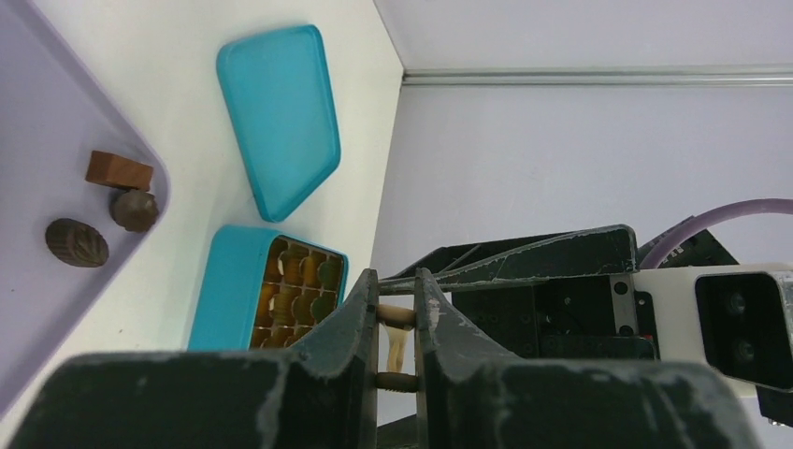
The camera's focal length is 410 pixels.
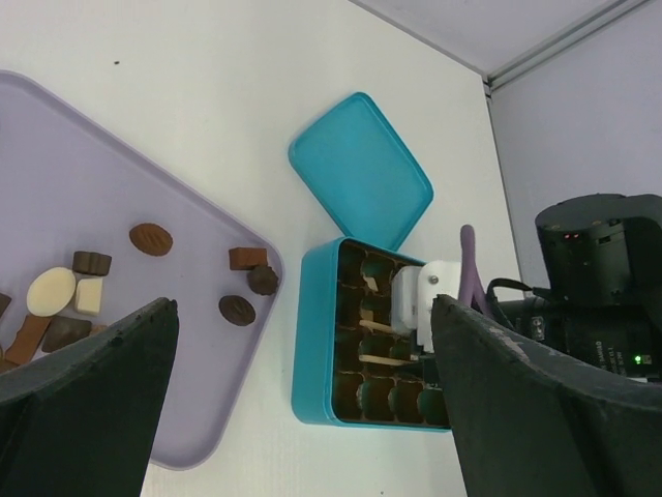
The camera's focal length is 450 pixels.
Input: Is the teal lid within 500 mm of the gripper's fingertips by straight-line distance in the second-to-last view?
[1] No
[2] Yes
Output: 2
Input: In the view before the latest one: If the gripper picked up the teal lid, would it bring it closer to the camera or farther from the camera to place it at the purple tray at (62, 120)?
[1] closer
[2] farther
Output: 1
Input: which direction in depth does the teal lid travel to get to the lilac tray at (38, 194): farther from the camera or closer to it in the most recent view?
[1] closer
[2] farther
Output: 1
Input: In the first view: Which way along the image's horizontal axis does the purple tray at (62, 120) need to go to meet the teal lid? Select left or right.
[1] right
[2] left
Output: 1
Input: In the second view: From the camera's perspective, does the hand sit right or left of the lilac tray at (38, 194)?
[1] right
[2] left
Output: 1
